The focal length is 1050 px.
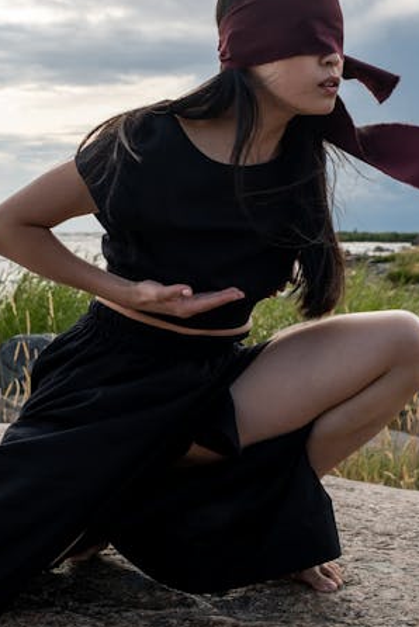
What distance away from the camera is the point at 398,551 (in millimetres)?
3341

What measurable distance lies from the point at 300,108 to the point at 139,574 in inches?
55.0

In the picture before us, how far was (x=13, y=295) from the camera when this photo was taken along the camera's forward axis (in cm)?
881

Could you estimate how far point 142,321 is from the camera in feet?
9.37

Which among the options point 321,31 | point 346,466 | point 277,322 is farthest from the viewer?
point 277,322

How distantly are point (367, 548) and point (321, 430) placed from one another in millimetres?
627

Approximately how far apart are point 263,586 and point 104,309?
0.89 metres

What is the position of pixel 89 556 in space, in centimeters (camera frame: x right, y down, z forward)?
(-35, 71, 313)

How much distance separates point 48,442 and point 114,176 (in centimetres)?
71

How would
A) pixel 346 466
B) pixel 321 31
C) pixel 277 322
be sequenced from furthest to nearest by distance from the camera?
pixel 277 322
pixel 346 466
pixel 321 31

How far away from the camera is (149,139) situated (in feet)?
9.08

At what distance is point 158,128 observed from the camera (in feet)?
9.10

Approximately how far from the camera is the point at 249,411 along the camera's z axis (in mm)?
2881

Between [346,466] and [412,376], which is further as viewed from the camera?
[346,466]

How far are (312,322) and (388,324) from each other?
9.8 inches

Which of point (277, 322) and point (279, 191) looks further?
point (277, 322)

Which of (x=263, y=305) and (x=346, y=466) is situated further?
(x=263, y=305)

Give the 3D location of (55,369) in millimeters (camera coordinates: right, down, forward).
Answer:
(-448, 161, 3066)

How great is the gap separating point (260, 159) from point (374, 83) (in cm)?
50

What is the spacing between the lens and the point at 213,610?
2.83 meters

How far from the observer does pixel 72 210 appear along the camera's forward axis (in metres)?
2.88

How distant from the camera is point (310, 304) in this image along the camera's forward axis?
3.12m

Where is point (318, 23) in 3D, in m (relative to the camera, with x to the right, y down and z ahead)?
(0.28, -0.75, 2.70)
